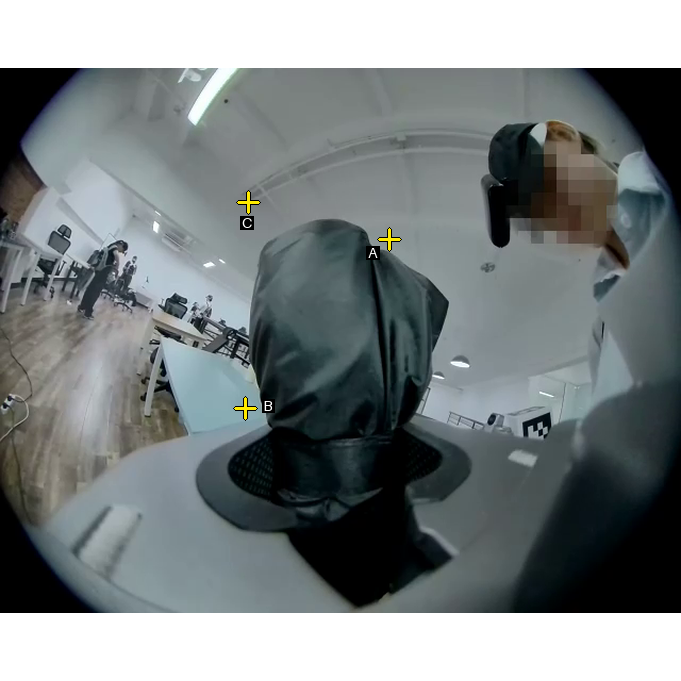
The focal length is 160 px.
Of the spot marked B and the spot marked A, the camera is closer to the spot marked B.
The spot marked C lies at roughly 2.43 meters from the camera.
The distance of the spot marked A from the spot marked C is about 2.98 meters.
